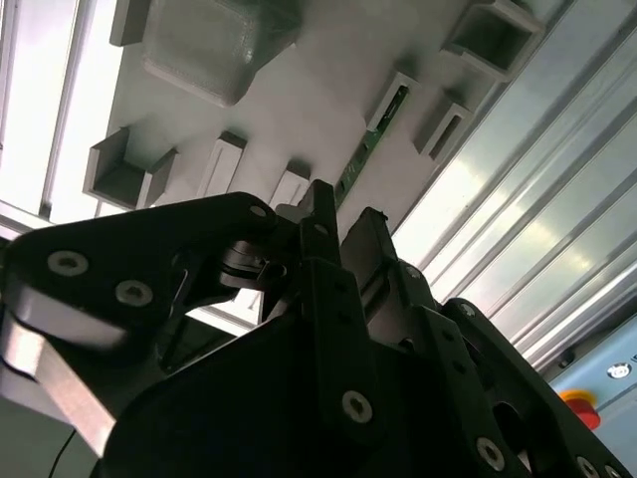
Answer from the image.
Can you tell me which is farther away, the point at (x=475, y=169) or the point at (x=518, y=297)? -> the point at (x=518, y=297)
Give me the range from the camera to the point at (x=452, y=400). -> 0.074 meters
What's the z-distance of the point at (x=128, y=390) from the camera? -> 0.066 meters
Tell me whether the point at (x=392, y=436) is closer to the camera than the point at (x=226, y=126). Return a boolean. -> true
Depth reading at the point at (x=315, y=103)? -> 0.243 meters
How long would a straight line from the point at (x=475, y=169) to the point at (x=315, y=103) be? -> 0.119 meters
